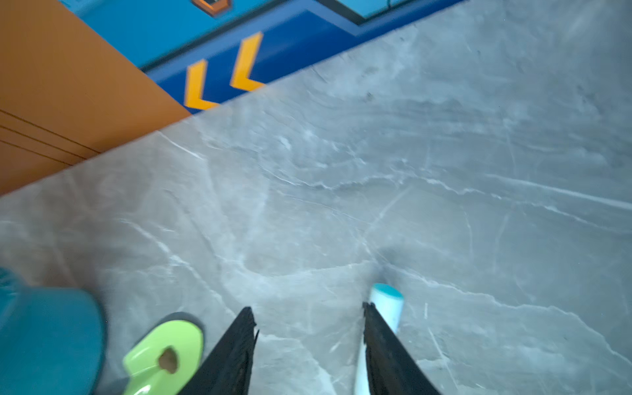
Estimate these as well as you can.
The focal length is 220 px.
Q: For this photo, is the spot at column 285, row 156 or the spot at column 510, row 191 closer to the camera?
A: the spot at column 510, row 191
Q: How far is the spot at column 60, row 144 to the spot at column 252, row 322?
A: 50 cm
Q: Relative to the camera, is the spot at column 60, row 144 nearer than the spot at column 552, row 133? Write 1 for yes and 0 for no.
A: 0
